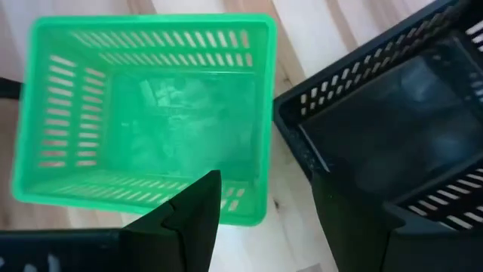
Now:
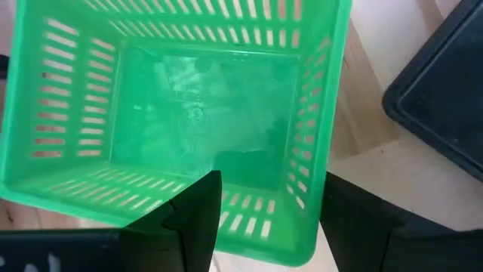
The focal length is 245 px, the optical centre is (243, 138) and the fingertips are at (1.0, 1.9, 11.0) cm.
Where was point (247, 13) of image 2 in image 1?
[208, 43]
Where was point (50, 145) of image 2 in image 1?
[54, 157]
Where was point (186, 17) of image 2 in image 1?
[162, 48]
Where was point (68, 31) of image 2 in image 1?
[67, 64]
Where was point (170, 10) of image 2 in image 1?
[149, 44]
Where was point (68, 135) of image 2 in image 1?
[68, 148]
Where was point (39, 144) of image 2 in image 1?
[45, 156]
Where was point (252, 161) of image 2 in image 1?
[225, 160]
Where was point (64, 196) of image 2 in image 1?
[70, 195]
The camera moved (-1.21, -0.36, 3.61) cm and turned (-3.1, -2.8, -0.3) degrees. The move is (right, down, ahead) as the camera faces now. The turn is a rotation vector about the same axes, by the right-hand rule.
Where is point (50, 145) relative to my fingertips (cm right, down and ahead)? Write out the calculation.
Same point in image 1: (54, 157)
Lens distortion: small
Without the rotation = (54, 157) rotated by (3.1, 2.8, 0.3) degrees = (73, 142)
Disparity in x = 73 - 50 = 23 px
Pixels from centre = 73 - 243 = -170 px
Depth = (focal length * move right - pixels from centre * move ahead) / disparity = (245 * (-1.21) - (-170) * 3.61) / 23 = (-296.45 - (-613.7)) / 23 = 317.25 / 23 = 13.8 cm
Right of the camera = (x - centre x) * depth / focal length = (50 - 243) * 13.8 / 245 = -10.9 cm
Down from the camera = (y - centre y) * depth / focal length = (145 - 138) * 13.8 / 245 = 0.4 cm
Offset = (right, down, depth) - fingertips = (-10.9, 0.4, 13.8) - (1.0, 1.9, 11.0) = (-11.9, -1.5, 2.8) cm
Would closing now pinch that exact spot? no
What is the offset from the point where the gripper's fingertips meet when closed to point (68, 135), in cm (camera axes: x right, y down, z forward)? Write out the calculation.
Same point in image 1: (68, 148)
Lens distortion: small
Without the rotation = (68, 148) rotated by (3.1, 2.8, 0.3) degrees = (86, 134)
Disparity in x = 86 - 68 = 18 px
Pixels from centre = 86 - 243 = -157 px
Depth = (focal length * move right - pixels from centre * move ahead) / disparity = (245 * (-1.21) - (-157) * 3.61) / 18 = (-296.45 - (-566.77)) / 18 = 270.32 / 18 = 15.0 cm
Right of the camera = (x - centre x) * depth / focal length = (68 - 243) * 15.0 / 245 = -10.7 cm
Down from the camera = (y - centre y) * depth / focal length = (135 - 138) * 15.0 / 245 = -0.2 cm
Offset = (right, down, depth) - fingertips = (-10.7, -0.2, 15.0) - (1.0, 1.9, 11.0) = (-11.7, -2.1, 4.0) cm
Would closing now pinch that exact spot? no
